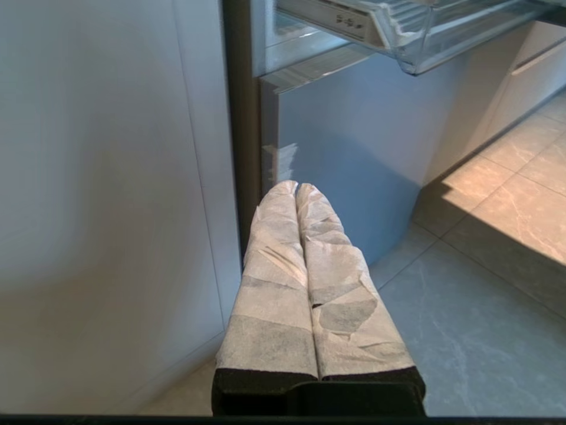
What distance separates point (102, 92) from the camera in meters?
0.471

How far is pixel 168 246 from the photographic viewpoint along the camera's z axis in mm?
710

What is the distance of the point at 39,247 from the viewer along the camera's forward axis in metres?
0.526

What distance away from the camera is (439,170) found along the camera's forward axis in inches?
58.90

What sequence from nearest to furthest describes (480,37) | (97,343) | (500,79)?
(480,37)
(97,343)
(500,79)

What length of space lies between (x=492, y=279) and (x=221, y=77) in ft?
3.748

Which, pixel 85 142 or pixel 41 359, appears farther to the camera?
pixel 41 359

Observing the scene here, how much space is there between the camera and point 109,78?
466mm

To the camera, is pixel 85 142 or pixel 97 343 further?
pixel 97 343

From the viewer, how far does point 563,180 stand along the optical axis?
1684 mm

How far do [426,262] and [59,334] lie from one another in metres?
1.122

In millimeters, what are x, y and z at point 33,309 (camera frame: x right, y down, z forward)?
(-384, 149, 578)

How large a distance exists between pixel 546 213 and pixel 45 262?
167.1 cm

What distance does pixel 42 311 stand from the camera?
1.937ft

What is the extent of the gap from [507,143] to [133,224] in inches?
70.80

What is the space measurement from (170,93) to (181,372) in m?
0.757

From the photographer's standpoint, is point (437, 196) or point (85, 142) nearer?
point (85, 142)

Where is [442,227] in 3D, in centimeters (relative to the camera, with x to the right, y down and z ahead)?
(58.0, 5.4, 147.3)

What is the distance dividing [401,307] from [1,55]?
3.796ft

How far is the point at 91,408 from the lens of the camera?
0.815m

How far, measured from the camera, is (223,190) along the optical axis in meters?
0.729

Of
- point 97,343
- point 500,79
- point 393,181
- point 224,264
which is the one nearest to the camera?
point 97,343

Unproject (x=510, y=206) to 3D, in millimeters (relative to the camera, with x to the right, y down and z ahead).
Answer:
(876, -25, 1566)
